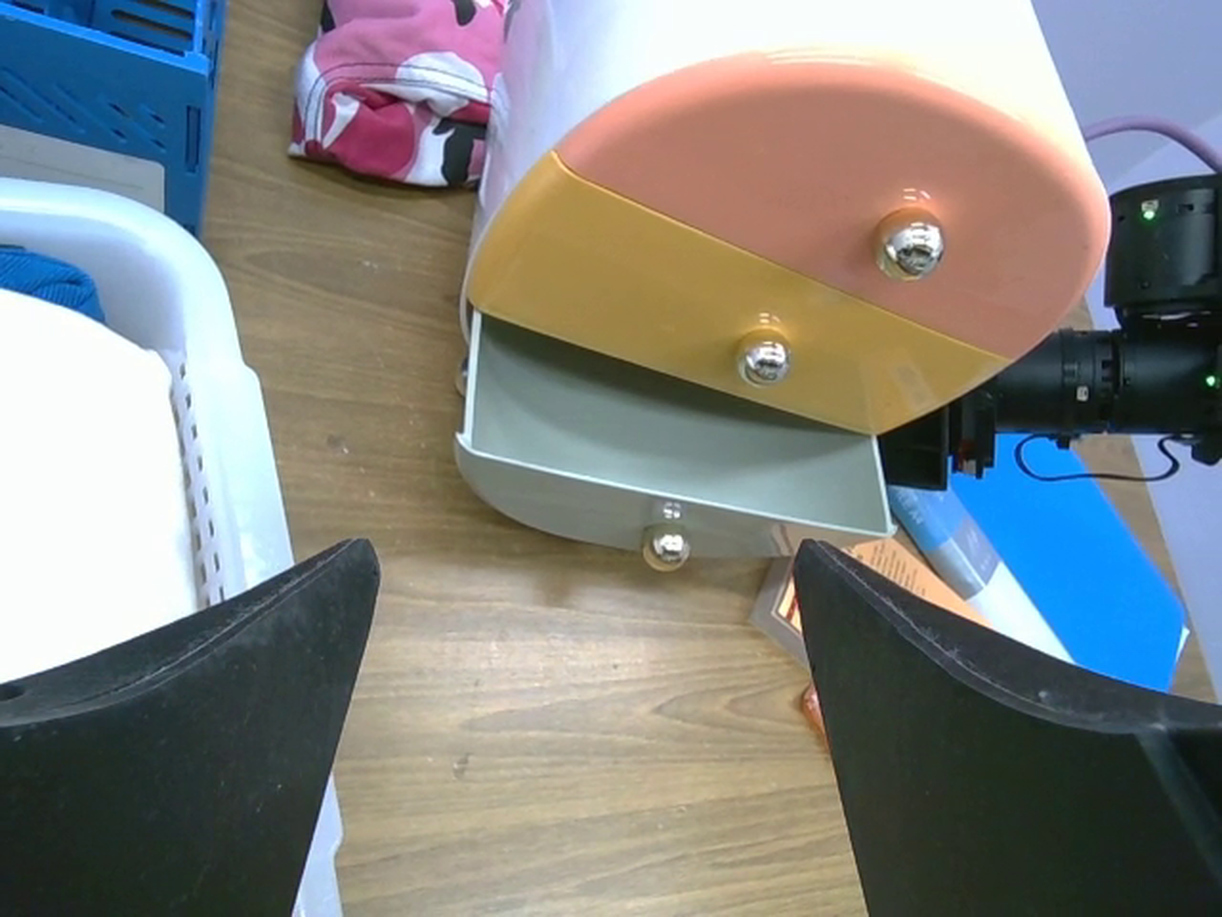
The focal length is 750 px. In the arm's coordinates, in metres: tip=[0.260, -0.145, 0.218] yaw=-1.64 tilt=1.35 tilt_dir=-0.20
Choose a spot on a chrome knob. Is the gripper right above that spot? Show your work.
Chrome knob: pixel (909, 234)
Spot straight below the gripper: (359, 695)
Offset right in the picture ≈ 0.105 m
Offset up in the picture ≈ 0.120 m
Picture right, in the arm's axes = (cos(yaw), sin(yaw)) = (cos(-1.64), sin(-1.64)) = (-0.069, -0.998)
Picture up, in the arm's axes = (-sin(yaw), cos(yaw)) = (0.998, -0.069)
Move = offset right × picture right + offset up × picture up = 0.105 × (-0.069, -0.998) + 0.120 × (0.998, -0.069) = (0.113, -0.113) m
New position = tip + move = (0.260, -0.145) + (0.113, -0.113) = (0.373, -0.258) m
Length of the move = √(0.113² + (-0.113)²) = 0.160 m
Lined up (within 0.02 m)? 0.160 ≥ 0.02, so no
